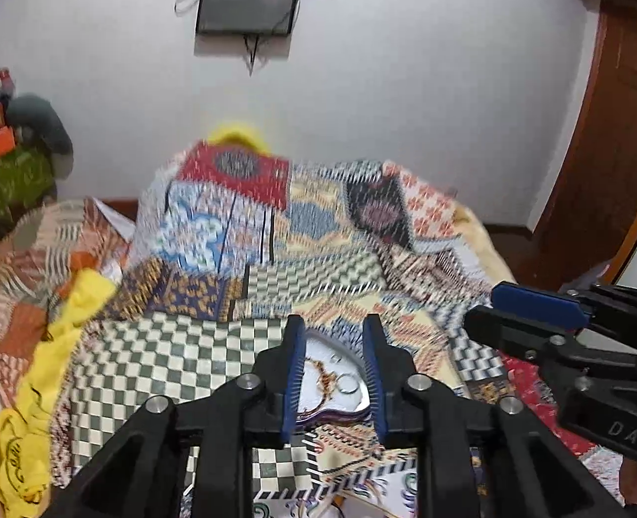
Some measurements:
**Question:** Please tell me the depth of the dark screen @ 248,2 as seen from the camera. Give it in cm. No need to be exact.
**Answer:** 86 centimetres

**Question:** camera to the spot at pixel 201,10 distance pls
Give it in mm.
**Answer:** 837 millimetres

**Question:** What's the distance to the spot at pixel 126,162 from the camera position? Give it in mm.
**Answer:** 1231 millimetres

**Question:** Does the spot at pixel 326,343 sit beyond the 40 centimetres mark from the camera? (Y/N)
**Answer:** N

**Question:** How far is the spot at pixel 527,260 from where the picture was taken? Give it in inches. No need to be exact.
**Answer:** 67 inches

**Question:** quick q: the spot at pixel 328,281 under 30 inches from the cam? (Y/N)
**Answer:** Y

